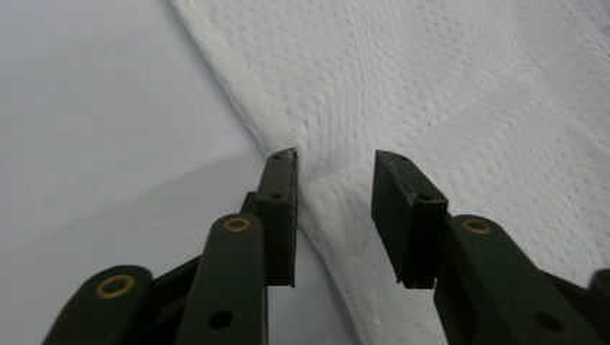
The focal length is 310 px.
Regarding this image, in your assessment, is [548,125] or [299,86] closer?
[299,86]

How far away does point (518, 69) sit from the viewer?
19.2 cm

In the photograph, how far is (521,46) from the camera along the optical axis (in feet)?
0.652

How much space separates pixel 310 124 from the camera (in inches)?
5.07

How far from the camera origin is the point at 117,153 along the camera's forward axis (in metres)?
0.134

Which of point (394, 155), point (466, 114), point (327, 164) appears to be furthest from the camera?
point (466, 114)

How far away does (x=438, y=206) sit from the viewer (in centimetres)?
7.4

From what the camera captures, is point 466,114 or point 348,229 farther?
point 466,114

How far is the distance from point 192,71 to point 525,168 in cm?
18.2

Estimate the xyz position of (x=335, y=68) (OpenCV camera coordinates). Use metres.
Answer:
(0.014, -0.048, 0.143)

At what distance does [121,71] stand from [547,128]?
230 millimetres

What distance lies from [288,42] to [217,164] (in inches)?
2.52

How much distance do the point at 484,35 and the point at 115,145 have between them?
0.209 m

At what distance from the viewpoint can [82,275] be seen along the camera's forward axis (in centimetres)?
11.8

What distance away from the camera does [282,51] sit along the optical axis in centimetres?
13.7

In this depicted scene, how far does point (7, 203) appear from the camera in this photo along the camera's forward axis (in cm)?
11.7

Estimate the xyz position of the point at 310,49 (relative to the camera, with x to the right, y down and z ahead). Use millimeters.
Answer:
(2, -56, 141)
